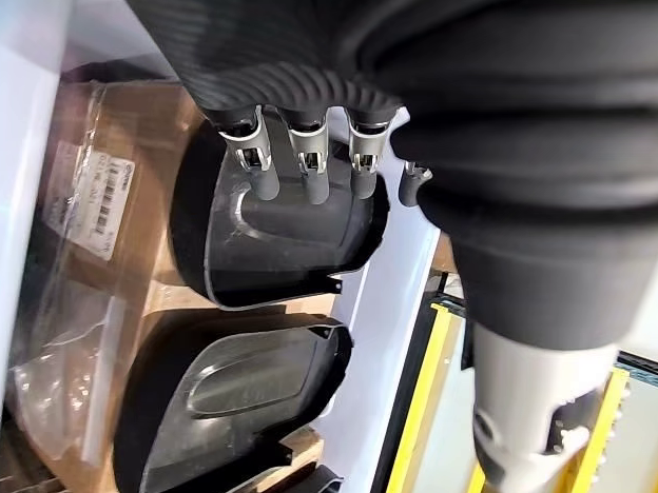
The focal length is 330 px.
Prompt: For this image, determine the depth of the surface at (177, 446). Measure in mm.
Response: The surface at (177, 446) sits 240 millimetres from the camera.

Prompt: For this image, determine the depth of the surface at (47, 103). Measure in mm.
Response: The surface at (47, 103) sits 109 millimetres from the camera.

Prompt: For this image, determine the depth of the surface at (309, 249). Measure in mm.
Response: The surface at (309, 249) sits 341 millimetres from the camera.

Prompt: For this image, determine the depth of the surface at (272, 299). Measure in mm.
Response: The surface at (272, 299) sits 268 millimetres from the camera.

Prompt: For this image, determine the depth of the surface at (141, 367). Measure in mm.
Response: The surface at (141, 367) sits 222 millimetres from the camera.

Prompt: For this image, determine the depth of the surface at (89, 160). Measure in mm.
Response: The surface at (89, 160) sits 263 millimetres from the camera.

